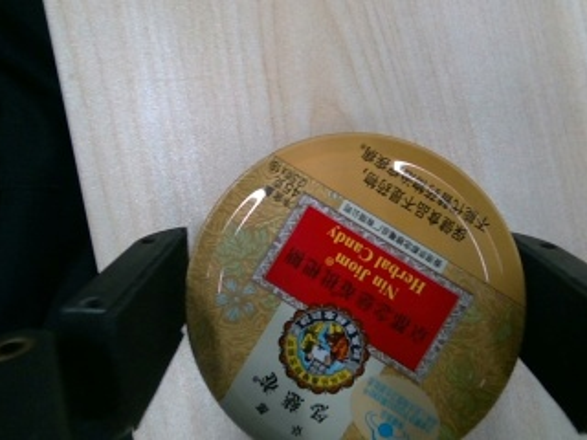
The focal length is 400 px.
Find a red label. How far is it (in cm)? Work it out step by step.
Position in the image: (331, 270)
Edge pixels: (286, 241), (436, 334)
Apparent size = √((436 - 286)² + (334 - 241)²) = 176 px
Physical size ≈ 3.6 cm
Distance from the camera = focal length × physical size / apparent size = 400 × 3.6 / 176 = 8.2 cm
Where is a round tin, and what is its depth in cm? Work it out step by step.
Position in the image: (356, 288)
Edge pixels: (189, 286), (523, 286)
Apparent size = 523 - 189 = 334 px
Physical size ≈ 6.7 cm
Distance from the camera = focal length × physical size / apparent size = 400 × 6.7 / 334 = 8.0 cm
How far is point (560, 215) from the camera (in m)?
0.104
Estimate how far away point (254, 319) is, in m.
0.082
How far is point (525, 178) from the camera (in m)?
0.105
